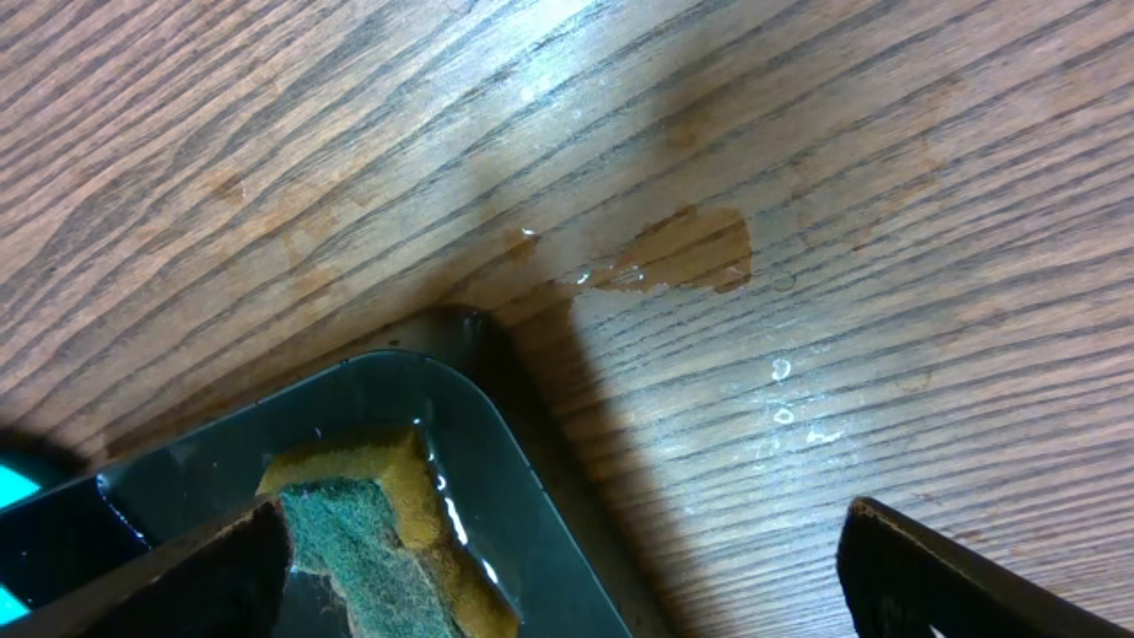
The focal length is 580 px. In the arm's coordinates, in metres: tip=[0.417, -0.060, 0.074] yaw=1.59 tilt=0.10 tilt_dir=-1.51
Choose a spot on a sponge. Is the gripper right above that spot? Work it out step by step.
Sponge: pixel (372, 532)
Where the gripper would land: (591, 323)
Offset right in the image ≈ -0.060 m
Offset up in the image ≈ -0.056 m
Image right, in the arm's axes = (cos(yaw), sin(yaw)) = (cos(1.59), sin(1.59)) = (-0.019, 1.000)
Image up, in the arm's axes = (-sin(yaw), cos(yaw)) = (-1.000, -0.019)
Move = offset right × image right + offset up × image up = -0.060 × (-0.019, 1.000) + (-0.056) × (-1.000, -0.019) = (0.057, -0.059) m
Target = tip + move = (0.417, -0.060) + (0.057, -0.059) = (0.474, -0.119) m
Length of the move = √(0.057² + (-0.059)²) = 0.082 m
Lined up (within 0.02 m)? 0.082 ≥ 0.02, so no
